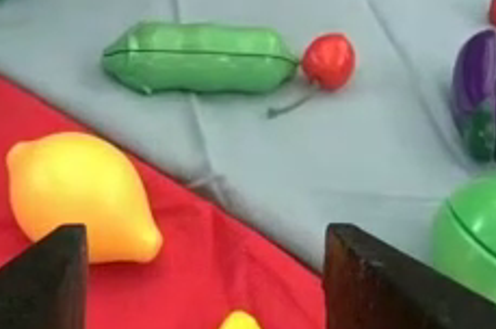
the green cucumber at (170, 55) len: 0.089m
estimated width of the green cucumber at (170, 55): 0.031m
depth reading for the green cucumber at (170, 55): 0.314m
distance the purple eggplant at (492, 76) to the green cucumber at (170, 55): 0.138m
